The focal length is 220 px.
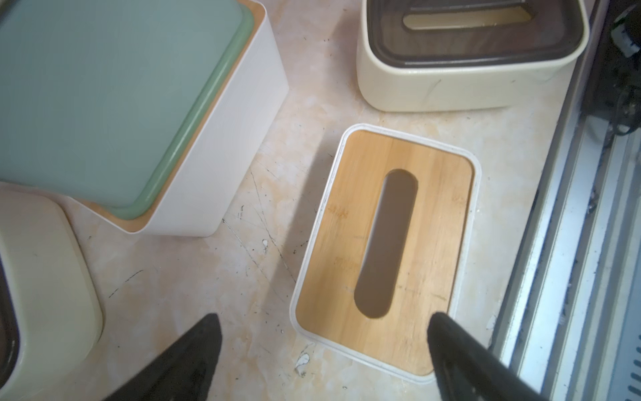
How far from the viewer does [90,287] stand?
0.827ft

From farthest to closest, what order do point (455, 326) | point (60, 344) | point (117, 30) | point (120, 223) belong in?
point (60, 344) → point (120, 223) → point (117, 30) → point (455, 326)

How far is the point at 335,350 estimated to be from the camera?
17.5 centimetres

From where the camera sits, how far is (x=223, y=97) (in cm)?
18.6

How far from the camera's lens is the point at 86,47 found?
10.8 centimetres

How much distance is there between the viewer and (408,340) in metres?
0.173

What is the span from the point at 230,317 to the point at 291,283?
7.4 centimetres

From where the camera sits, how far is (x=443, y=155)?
0.201 meters

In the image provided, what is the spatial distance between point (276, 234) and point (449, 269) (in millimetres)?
172

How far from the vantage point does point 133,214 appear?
168mm

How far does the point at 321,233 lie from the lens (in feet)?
0.636

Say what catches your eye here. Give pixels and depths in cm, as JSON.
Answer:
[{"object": "wood-lidded box", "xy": [385, 249], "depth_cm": 18.9}]

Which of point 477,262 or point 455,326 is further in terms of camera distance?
point 477,262

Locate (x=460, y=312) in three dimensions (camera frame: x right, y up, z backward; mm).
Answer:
(137, -107, -226)

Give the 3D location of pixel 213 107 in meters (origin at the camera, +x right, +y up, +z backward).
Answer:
(-0.089, 0.069, -0.182)

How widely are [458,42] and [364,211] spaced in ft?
0.560

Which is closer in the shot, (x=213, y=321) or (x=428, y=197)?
(x=213, y=321)

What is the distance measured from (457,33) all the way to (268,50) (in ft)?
0.584
